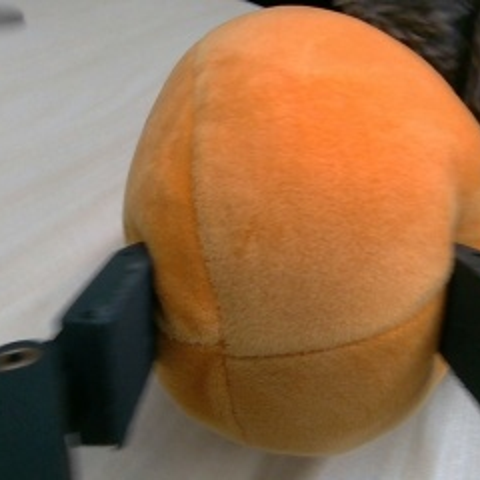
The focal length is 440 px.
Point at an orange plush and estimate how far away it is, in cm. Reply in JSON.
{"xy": [315, 177], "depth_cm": 7.8}
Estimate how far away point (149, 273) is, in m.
0.087
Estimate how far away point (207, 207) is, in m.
0.080
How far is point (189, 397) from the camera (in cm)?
9.2
